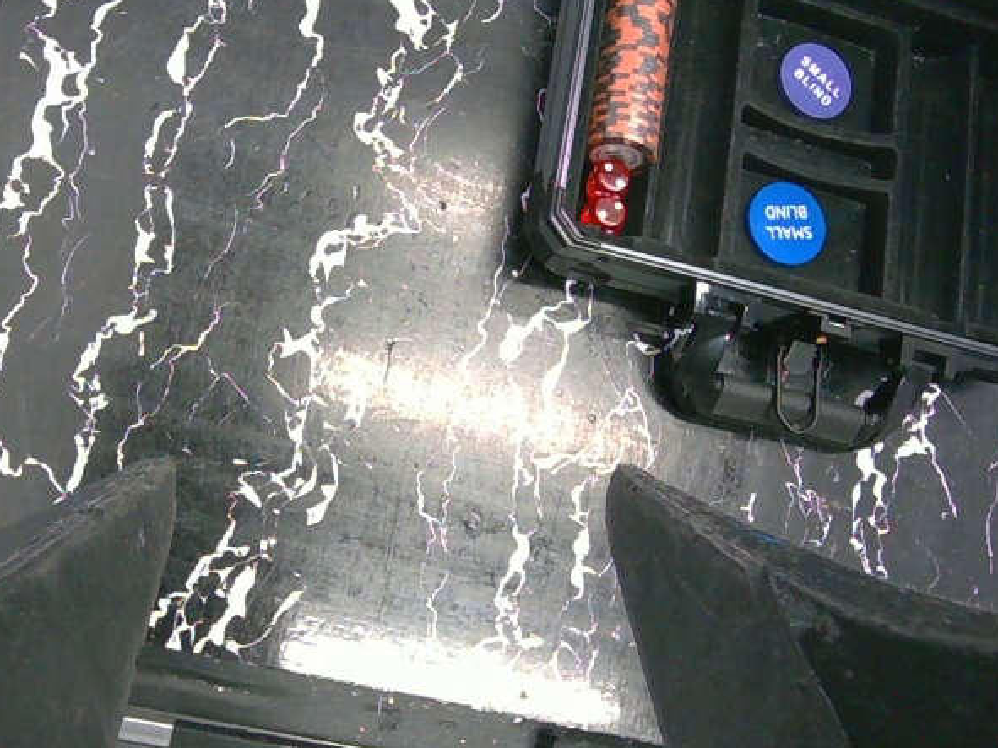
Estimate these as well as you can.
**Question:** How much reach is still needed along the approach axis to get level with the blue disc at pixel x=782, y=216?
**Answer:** 258 mm

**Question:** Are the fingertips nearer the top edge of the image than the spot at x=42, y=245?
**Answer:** no

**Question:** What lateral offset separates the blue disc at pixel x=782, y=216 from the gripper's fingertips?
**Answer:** right 220 mm

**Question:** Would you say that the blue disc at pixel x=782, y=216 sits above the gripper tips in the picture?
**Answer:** yes

